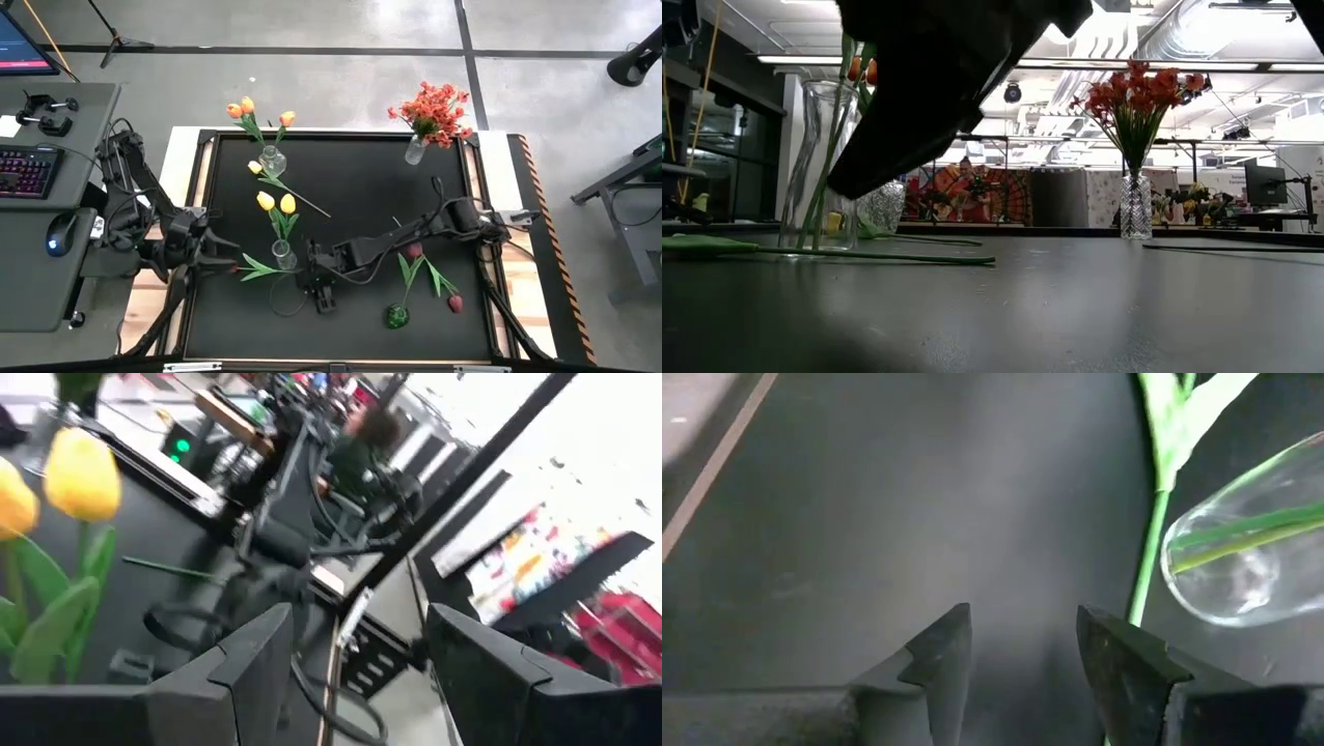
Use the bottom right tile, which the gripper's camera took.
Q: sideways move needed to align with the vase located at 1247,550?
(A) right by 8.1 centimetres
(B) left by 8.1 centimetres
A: (A)
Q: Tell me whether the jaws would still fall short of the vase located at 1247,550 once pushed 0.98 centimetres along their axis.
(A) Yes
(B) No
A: (A)
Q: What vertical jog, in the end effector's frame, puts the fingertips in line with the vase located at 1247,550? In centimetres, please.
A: Up by 1.6 centimetres
